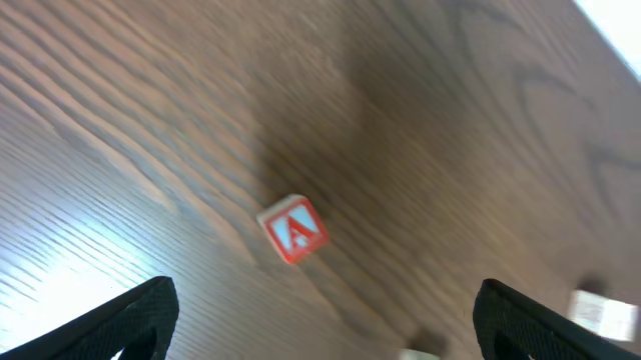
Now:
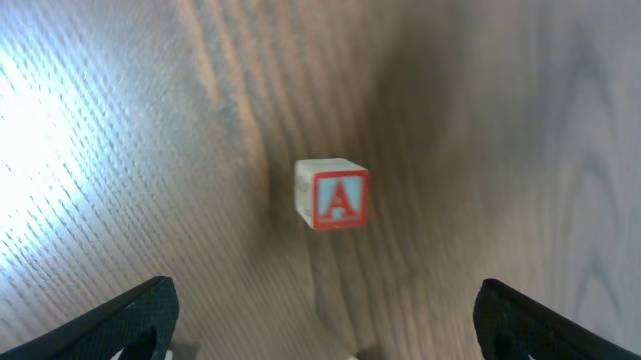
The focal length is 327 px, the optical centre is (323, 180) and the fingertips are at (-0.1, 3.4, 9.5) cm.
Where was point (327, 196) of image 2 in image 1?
[285, 232]
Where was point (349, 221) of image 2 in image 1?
[315, 242]
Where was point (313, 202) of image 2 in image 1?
[276, 242]
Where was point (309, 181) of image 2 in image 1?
[265, 228]
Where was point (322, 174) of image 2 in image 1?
[270, 218]
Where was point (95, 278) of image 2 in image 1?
out of view
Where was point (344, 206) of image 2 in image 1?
[302, 233]
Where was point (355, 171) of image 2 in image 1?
[296, 202]
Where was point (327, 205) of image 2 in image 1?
[288, 239]
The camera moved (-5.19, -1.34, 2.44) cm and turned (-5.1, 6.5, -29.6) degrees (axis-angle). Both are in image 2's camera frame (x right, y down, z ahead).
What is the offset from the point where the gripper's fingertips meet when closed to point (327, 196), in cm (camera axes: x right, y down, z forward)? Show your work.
Same point in image 1: (285, 232)
Lens distortion: small
Without the rotation = (285, 232) rotated by (5.1, -6.5, 29.6) degrees = (235, 169)
Parallax in x = 235 - 327 = -92 px
Pixels from centre = 235 - 323 = -88 px
Depth = (focal length * move right - pixels from centre * move ahead) / parallax = (327 * (-5.19) - (-88) * 2.44) / (-92) = (-1697.13 - (-214.72)) / (-92) = -1482.41 / (-92) = 16.1 cm
Right of the camera = (x - centre x) * depth / focal length = (327 - 323) * 16.1 / 327 = 0.2 cm
Down from the camera = (y - centre y) * depth / focal length = (196 - 180) * 16.1 / 327 = 0.8 cm
Offset = (right, down, depth) - fingertips = (0.2, 0.8, 16.1) - (-0.1, 3.4, 9.5) = (0.3, -2.6, 6.6) cm
Would the fingertips close on that exact spot? no
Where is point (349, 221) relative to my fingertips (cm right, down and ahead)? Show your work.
Same point in image 1: (315, 242)
Lens distortion: small
Without the rotation = (315, 242) rotated by (5.1, -6.5, 29.6) degrees = (257, 193)
Parallax in x = 257 - 349 = -92 px
Pixels from centre = 257 - 323 = -66 px
Depth = (focal length * move right - pixels from centre * move ahead) / parallax = (327 * (-5.19) - (-66) * 2.44) / (-92) = (-1697.13 - (-161.04)) / (-92) = -1536.09 / (-92) = 16.7 cm
Right of the camera = (x - centre x) * depth / focal length = (349 - 323) * 16.7 / 327 = 1.3 cm
Down from the camera = (y - centre y) * depth / focal length = (221 - 180) * 16.7 / 327 = 2.1 cm
Offset = (right, down, depth) - fingertips = (1.3, 2.1, 16.7) - (-0.1, 3.4, 9.5) = (1.4, -1.3, 7.2) cm
Would the fingertips close on that exact spot? no
